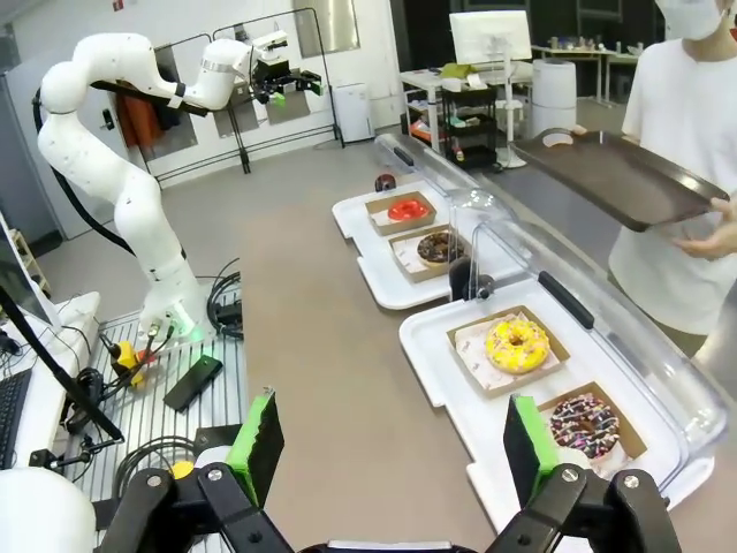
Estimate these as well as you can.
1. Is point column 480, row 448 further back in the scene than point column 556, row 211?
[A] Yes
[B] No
[B] No
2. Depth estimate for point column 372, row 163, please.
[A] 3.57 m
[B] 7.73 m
[A] 3.57 m
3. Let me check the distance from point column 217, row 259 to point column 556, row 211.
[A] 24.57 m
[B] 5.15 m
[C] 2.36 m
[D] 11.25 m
[C] 2.36 m
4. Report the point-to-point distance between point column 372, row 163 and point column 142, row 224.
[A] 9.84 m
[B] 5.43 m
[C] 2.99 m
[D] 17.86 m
[C] 2.99 m
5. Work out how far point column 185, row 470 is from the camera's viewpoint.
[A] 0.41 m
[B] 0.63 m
[B] 0.63 m
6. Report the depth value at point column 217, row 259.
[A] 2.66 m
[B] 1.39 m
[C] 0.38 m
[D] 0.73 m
[A] 2.66 m
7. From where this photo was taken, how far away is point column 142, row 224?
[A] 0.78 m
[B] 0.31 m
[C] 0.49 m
[A] 0.78 m
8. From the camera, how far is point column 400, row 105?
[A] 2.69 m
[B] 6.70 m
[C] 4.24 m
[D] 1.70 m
[C] 4.24 m
